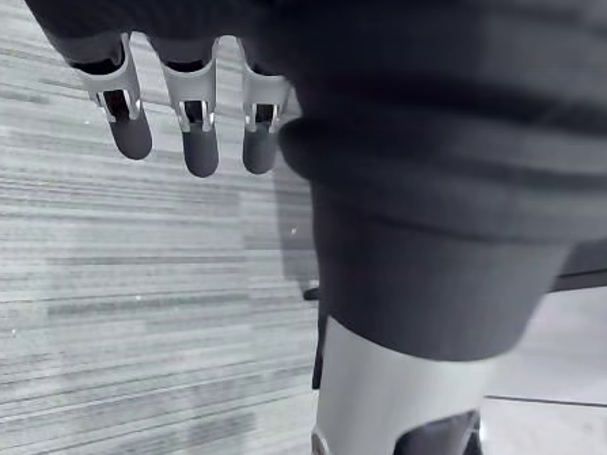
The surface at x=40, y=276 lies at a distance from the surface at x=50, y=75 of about 290 mm.
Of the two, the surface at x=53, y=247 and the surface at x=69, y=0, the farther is the surface at x=53, y=247.
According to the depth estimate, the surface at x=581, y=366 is 811 mm from the camera.
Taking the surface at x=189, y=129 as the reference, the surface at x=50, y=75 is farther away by 411 mm.
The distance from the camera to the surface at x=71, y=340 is 535 mm.
